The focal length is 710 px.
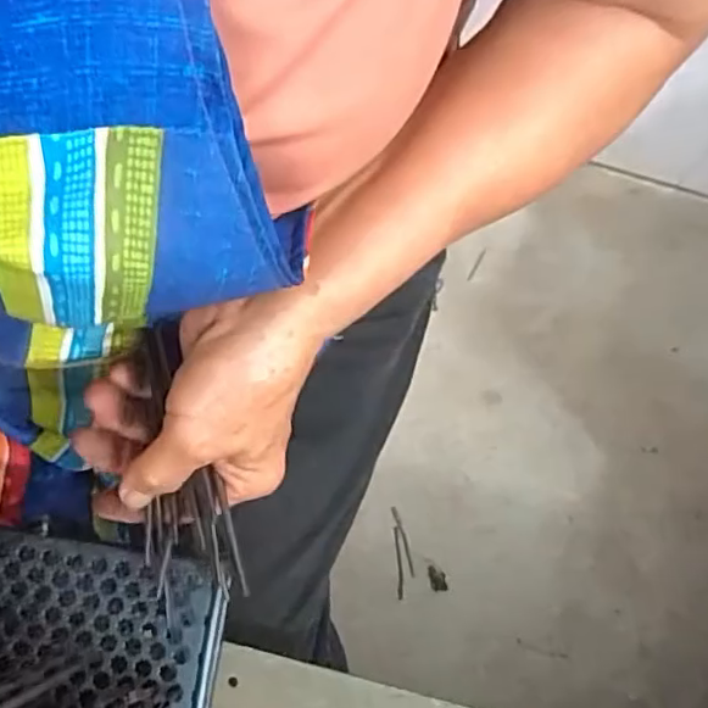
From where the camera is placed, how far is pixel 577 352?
1126mm

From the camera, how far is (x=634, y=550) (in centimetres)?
102.1

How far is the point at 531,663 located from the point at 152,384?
0.812 meters

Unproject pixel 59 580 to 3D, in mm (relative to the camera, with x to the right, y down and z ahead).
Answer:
(-143, 111, 320)

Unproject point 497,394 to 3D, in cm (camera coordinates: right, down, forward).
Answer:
(21.2, 7.3, 109.2)

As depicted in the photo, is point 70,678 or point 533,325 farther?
point 533,325

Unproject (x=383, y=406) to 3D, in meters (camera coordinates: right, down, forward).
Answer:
(0.018, 0.040, 0.476)

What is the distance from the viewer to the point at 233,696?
1.251 feet

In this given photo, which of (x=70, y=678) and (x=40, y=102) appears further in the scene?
(x=70, y=678)

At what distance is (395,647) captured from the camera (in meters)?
0.913

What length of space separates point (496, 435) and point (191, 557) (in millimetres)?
795

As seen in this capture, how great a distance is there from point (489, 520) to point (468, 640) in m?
0.174

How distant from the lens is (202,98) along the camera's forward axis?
0.682 feet

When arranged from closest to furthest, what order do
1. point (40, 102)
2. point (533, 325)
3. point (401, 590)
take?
1. point (40, 102)
2. point (401, 590)
3. point (533, 325)

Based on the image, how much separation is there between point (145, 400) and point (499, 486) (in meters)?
0.793

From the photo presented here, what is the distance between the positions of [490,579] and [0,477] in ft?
2.408

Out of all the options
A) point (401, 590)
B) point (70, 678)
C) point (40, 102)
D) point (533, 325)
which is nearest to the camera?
point (40, 102)

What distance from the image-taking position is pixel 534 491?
1.046m

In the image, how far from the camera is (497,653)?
0.935 metres

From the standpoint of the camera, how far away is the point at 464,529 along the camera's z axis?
3.295 feet

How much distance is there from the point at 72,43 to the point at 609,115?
0.231 metres

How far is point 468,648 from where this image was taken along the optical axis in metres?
0.927

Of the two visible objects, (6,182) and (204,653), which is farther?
(204,653)
